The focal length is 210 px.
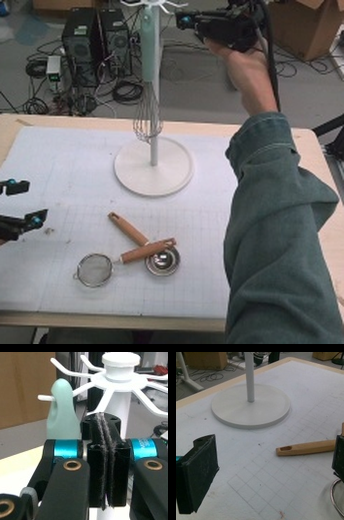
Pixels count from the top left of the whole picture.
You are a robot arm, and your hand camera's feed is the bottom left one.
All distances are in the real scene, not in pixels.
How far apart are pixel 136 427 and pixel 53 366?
38.30 inches

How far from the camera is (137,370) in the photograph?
2700 millimetres

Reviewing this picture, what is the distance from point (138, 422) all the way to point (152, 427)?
0.494 feet

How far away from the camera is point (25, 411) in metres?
1.99

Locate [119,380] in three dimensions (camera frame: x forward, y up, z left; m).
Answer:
(0.139, 0.037, -0.024)

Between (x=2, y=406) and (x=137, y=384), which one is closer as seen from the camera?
(x=137, y=384)

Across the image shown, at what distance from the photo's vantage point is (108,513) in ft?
0.72

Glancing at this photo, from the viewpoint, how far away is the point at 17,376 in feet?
5.83

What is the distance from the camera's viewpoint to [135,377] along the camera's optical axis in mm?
145

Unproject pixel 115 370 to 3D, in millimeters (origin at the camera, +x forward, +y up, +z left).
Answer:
(136, 42, -21)

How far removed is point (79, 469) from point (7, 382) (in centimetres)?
188.3

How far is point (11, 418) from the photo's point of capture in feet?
6.42

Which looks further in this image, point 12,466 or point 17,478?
point 12,466

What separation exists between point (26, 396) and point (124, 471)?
1.95 m

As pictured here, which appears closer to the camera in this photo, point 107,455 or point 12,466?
point 107,455

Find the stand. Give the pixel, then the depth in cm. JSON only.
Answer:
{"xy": [119, 370], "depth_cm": 13.5}

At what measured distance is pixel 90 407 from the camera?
150.9 centimetres

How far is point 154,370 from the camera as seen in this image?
8.794 ft
